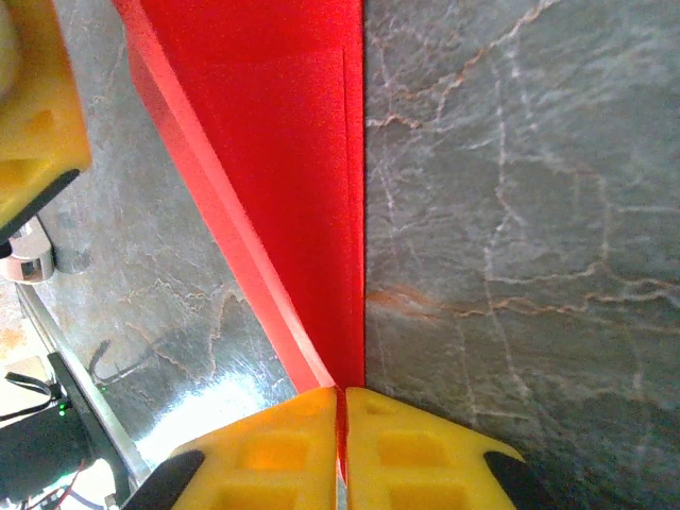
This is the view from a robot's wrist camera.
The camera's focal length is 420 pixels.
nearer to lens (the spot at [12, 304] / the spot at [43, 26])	spot at [43, 26]
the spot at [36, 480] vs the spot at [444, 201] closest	spot at [444, 201]
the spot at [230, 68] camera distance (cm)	8
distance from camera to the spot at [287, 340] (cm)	10
